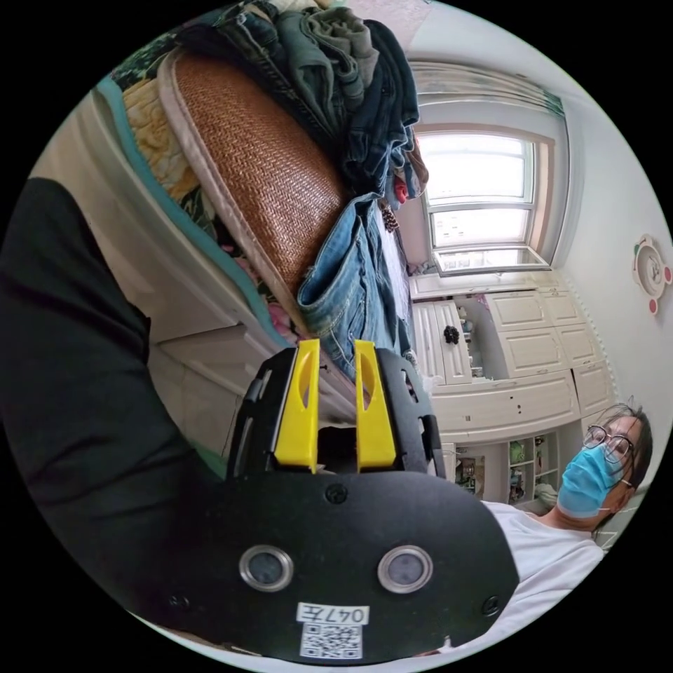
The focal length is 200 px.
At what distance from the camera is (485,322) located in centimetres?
308.6

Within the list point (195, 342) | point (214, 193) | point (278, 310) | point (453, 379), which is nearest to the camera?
point (214, 193)

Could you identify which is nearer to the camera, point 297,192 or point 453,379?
point 297,192

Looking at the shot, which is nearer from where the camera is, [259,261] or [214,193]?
[214,193]

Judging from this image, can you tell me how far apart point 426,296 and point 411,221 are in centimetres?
149.5

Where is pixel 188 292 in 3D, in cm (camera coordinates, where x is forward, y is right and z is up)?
(37.4, -35.8, 11.2)

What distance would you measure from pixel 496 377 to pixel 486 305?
130.0cm

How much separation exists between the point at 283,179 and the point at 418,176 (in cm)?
130.2

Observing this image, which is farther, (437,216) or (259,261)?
(437,216)

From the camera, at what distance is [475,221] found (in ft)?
9.838

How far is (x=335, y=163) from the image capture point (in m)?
0.356

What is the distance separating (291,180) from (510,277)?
14.465 ft

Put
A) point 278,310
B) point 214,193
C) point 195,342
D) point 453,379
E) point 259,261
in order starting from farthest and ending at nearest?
point 453,379
point 195,342
point 278,310
point 259,261
point 214,193

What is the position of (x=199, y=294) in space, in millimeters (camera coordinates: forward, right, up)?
(380, -326, 105)

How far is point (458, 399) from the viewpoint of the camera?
2400mm

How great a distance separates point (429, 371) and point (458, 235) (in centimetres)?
306.4

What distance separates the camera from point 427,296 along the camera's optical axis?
3465mm

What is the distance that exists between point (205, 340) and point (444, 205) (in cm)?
428.2

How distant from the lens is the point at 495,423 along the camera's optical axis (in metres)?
2.020

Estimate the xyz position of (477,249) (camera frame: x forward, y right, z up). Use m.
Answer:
(3.302, 2.879, 1.923)

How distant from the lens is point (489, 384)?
231.4 centimetres

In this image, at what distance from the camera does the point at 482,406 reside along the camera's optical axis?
2.210 metres

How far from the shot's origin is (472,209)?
8.995 ft
